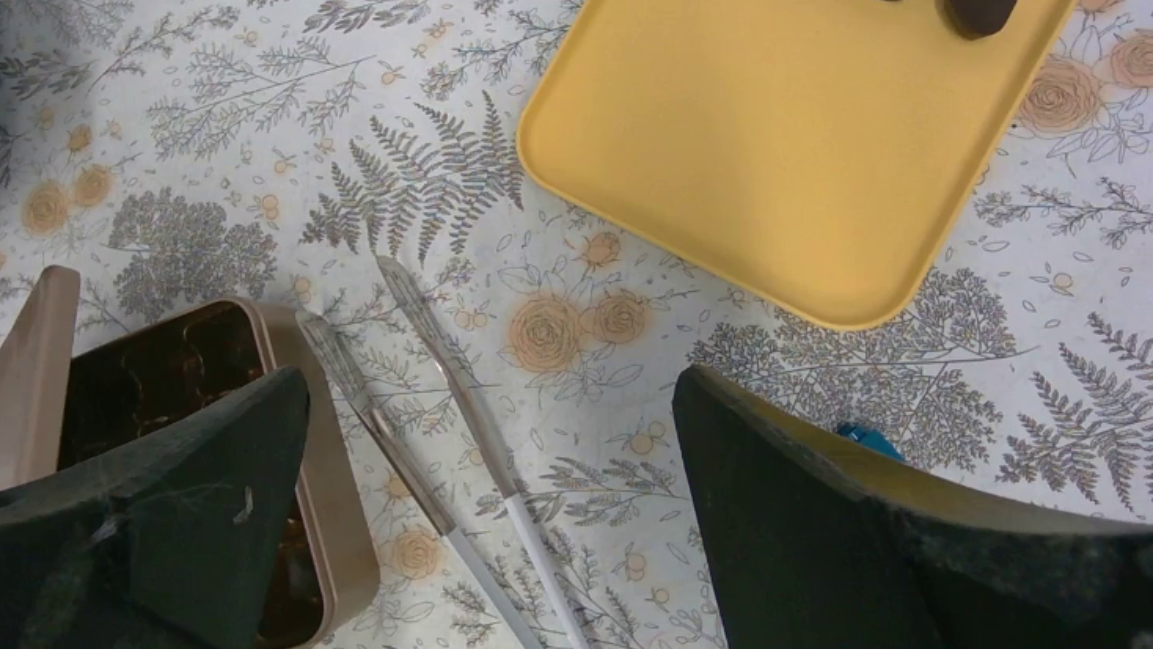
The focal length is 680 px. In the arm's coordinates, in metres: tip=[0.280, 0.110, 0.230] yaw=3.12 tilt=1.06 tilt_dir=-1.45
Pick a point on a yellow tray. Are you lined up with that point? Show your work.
Yellow tray: at (767, 117)
Where the gripper would land if lowered straight down: (598, 400)
Error right in the image ≈ 0.096 m
Error up in the image ≈ 0.149 m
Image right, in the arm's axes = (cos(yaw), sin(yaw)) = (cos(3.12), sin(3.12)) = (-1.000, 0.022)
Image up, in the arm's axes = (-sin(yaw), cos(yaw)) = (-0.022, -1.000)
Move = error right · image right + error up · image up = 0.096 · (-1.000, 0.022) + 0.149 · (-0.022, -1.000) = (-0.099, -0.147) m
Goal = tip + move = (0.280, 0.110) + (-0.099, -0.147) = (0.181, -0.037) m
Distance to move = √((-0.099)² + (-0.147)²) = 0.177 m
Lined up (within 0.02 m)? 0.177 ≥ 0.02, so no
